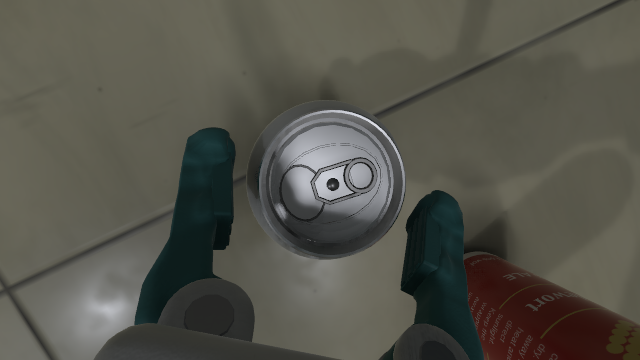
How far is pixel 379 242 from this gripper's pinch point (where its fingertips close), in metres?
0.13

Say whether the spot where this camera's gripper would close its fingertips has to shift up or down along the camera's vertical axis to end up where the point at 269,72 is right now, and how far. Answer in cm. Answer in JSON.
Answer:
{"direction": "up", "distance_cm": 7.6}

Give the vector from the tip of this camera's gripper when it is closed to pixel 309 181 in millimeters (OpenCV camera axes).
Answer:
(-7, 0, -10)

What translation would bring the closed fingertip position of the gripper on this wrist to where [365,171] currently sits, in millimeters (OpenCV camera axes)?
(14, -4, -7)

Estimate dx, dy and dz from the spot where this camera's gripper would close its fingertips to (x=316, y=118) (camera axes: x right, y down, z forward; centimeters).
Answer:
(-0.4, -2.3, -1.0)

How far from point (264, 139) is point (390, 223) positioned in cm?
5.7

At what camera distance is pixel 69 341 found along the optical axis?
21.4cm

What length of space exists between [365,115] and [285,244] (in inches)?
2.31

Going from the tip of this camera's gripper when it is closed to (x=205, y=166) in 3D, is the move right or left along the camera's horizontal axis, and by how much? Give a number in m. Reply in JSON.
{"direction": "left", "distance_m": 0.039}

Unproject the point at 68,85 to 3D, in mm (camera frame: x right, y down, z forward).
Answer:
(-165, -62, 201)

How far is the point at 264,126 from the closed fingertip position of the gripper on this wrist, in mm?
111

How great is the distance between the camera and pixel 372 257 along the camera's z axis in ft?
0.77

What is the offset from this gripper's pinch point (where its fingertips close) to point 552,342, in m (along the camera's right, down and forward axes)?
(0.104, 0.074, 0.018)

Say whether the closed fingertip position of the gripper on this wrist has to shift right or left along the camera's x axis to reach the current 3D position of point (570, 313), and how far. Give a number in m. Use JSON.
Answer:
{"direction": "right", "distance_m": 0.117}

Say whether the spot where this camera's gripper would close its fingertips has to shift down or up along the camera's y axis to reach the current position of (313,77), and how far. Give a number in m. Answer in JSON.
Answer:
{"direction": "up", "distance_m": 0.074}

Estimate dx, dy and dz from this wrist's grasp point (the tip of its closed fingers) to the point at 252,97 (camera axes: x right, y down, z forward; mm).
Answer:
(-50, -58, 92)

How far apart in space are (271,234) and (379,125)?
0.06 meters

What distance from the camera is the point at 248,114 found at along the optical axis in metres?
0.22

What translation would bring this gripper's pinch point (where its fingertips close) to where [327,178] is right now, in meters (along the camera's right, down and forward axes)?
(0.000, -0.001, -0.010)

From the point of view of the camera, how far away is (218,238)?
0.09 metres
